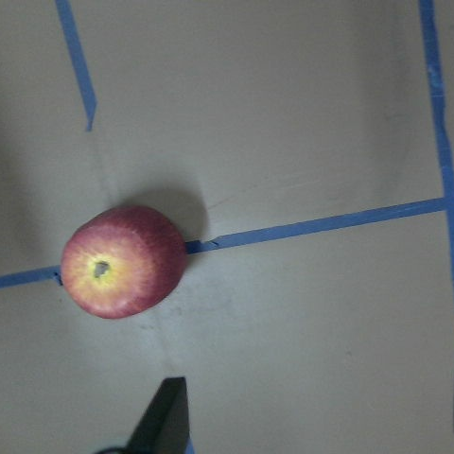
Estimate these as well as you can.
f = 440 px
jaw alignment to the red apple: 4.6 inches to the left, 0.9 inches up
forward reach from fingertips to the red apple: 5.0 inches
